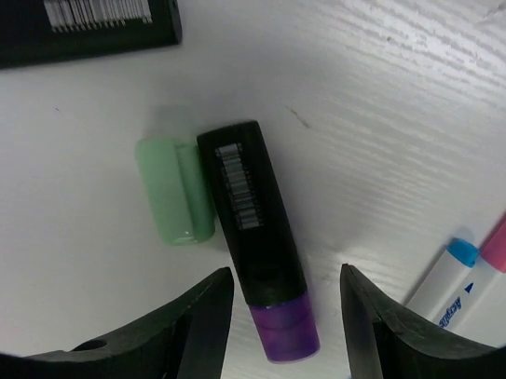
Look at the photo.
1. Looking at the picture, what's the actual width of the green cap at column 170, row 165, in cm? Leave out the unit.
2.2
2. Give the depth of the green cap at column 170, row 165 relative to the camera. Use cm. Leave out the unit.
13.3
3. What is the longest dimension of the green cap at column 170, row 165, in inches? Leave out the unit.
1.6
